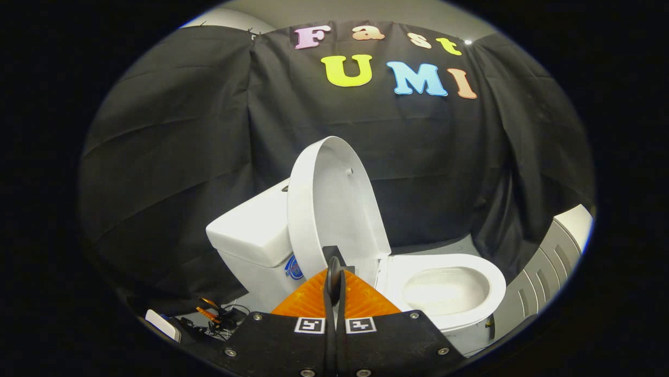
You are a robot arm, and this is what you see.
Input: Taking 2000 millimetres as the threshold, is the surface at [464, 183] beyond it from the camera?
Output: Nope
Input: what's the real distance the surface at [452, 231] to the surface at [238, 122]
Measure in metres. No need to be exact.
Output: The distance is about 1.75 metres.
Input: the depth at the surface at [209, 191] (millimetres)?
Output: 699 millimetres.
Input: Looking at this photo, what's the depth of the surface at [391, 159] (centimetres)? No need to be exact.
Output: Maybe 103 centimetres.
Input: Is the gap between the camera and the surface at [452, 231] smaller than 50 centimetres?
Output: Nope
